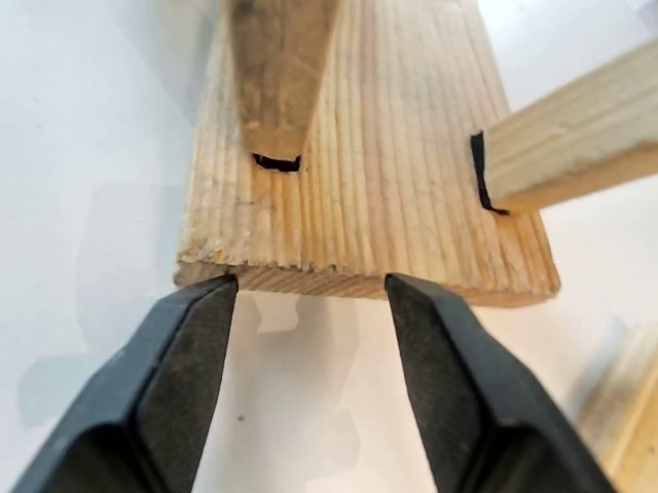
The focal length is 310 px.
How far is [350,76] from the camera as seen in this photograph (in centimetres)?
13.3

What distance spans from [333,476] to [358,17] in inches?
7.61

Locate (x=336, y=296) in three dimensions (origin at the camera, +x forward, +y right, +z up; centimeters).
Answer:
(12.6, 0.5, -1.3)

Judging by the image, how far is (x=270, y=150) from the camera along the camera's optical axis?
0.101m

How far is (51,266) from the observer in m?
0.094

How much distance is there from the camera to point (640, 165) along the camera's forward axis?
9.9 centimetres

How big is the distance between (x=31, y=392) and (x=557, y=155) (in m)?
0.184

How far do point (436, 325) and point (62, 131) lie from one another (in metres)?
0.138

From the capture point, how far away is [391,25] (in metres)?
0.158

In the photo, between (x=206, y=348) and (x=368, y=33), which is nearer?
(x=206, y=348)

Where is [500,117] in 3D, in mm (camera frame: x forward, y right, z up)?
(162, 91, 76)

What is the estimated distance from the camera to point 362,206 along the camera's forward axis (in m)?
0.112

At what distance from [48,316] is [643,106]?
0.187 metres

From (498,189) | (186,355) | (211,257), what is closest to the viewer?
(186,355)

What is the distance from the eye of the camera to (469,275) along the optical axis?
12.3 cm

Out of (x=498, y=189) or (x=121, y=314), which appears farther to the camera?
(x=498, y=189)

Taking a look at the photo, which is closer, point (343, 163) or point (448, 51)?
point (343, 163)

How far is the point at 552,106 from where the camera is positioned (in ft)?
0.388

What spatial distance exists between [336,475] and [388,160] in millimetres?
115

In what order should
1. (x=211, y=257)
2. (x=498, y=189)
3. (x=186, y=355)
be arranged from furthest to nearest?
(x=498, y=189) > (x=211, y=257) > (x=186, y=355)

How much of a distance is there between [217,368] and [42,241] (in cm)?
6.9

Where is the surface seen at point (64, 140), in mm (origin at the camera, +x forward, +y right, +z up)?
(109, -91, 44)

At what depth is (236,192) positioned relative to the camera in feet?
0.322
